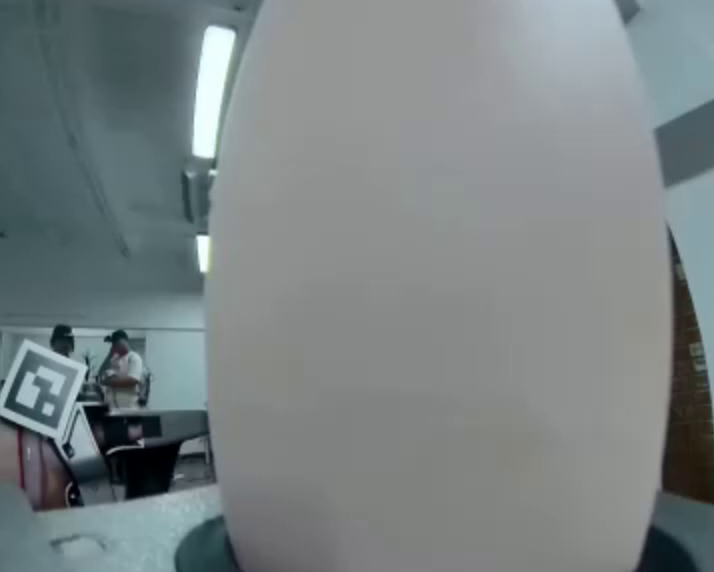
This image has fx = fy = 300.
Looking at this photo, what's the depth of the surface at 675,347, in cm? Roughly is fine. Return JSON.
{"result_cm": 74}
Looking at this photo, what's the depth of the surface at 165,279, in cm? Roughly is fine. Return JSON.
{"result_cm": 480}
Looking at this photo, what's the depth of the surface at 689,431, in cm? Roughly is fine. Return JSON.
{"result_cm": 62}
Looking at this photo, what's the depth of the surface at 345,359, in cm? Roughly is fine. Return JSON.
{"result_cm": 6}
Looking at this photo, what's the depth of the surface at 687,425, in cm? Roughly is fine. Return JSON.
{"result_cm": 63}
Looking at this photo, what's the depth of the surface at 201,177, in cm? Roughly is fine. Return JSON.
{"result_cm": 286}
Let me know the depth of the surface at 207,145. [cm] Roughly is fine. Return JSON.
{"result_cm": 253}
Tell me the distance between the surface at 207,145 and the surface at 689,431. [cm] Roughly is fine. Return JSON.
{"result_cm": 364}
